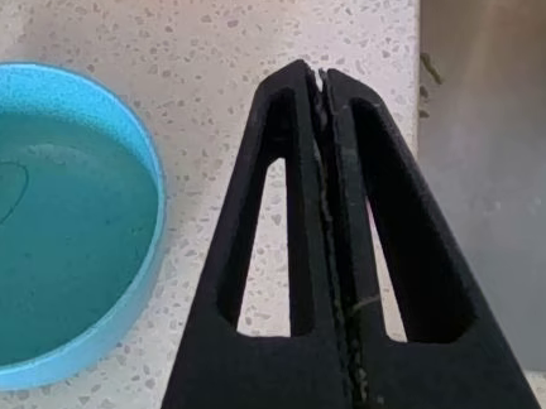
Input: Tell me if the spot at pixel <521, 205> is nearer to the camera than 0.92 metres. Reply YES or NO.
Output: YES.
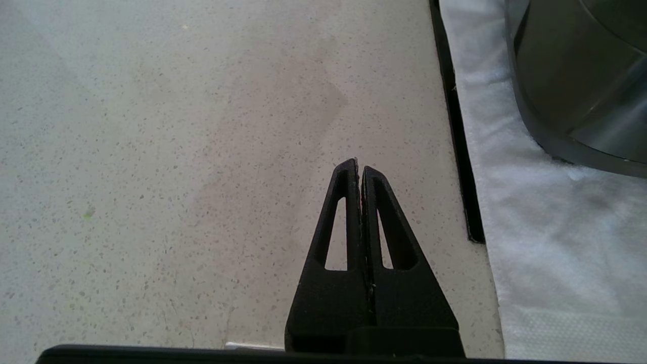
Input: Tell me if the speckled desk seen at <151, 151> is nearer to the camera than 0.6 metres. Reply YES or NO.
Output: YES.
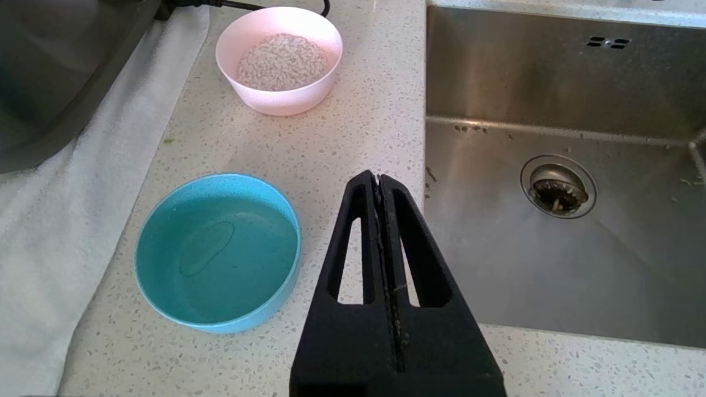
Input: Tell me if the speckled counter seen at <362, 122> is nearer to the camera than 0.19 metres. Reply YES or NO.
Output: NO.
